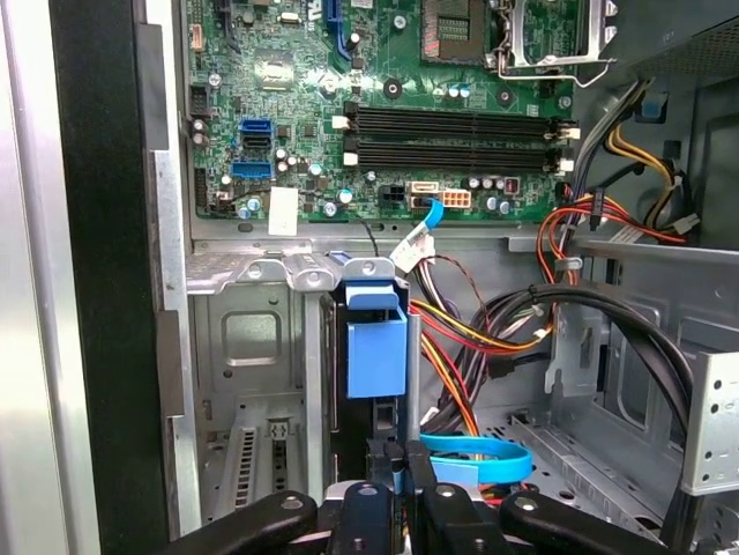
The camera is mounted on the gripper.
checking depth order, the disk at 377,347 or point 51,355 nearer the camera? point 51,355
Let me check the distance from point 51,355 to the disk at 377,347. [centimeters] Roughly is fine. 9 centimeters
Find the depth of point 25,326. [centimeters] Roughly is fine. 12 centimeters
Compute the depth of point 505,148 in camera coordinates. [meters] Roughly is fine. 0.30 meters
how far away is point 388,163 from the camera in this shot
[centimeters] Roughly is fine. 28 centimeters
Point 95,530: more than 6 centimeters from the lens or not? yes
